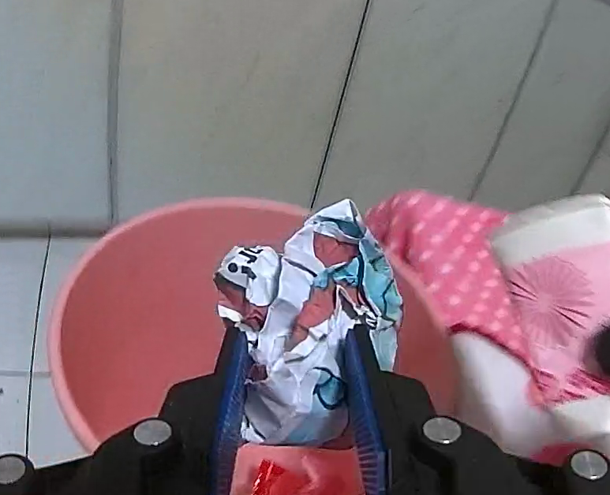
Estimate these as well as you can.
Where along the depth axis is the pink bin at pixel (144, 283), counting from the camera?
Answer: 317 millimetres
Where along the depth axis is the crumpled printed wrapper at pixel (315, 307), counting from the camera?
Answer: 130 millimetres
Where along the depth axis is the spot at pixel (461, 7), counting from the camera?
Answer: 751 millimetres
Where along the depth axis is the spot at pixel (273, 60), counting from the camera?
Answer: 745 millimetres
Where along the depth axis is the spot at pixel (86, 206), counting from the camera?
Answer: 838 millimetres
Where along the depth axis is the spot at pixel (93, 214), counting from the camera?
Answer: 854 millimetres
